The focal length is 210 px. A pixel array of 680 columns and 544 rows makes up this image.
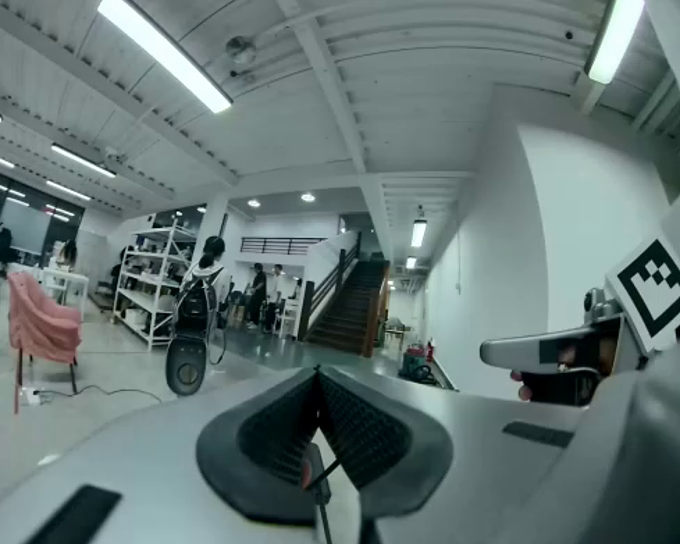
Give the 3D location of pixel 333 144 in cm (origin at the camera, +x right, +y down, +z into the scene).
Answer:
(-5.3, -145.0, 215.1)

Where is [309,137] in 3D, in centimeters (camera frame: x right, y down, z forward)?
(-31.1, -149.7, 205.6)

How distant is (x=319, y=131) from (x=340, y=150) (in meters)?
0.375

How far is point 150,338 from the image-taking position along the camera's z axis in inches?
88.11

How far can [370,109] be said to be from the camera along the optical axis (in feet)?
5.351

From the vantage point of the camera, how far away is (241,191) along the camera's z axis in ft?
9.545

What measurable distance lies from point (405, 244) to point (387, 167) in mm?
3094

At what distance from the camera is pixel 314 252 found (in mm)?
4674

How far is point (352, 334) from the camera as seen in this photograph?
4.410 metres

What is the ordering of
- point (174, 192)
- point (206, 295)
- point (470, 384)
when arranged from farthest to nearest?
point (174, 192)
point (470, 384)
point (206, 295)

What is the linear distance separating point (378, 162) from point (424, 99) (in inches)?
36.19

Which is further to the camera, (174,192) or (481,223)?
(174,192)

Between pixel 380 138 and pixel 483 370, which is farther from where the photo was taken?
pixel 380 138

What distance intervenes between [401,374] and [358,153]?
292.4 cm

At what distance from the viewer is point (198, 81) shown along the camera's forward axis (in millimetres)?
922

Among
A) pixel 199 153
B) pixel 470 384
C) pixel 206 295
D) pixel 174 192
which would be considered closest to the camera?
pixel 206 295

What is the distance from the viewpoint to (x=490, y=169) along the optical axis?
165.6 cm

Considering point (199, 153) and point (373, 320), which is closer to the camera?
point (199, 153)

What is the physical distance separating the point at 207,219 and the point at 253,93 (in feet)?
7.185

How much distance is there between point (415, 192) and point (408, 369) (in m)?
2.520

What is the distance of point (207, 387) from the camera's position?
190.6cm

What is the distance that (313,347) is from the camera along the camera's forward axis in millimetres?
3928

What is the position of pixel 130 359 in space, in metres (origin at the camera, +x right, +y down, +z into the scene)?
(-2.546, 1.136, 1.755)
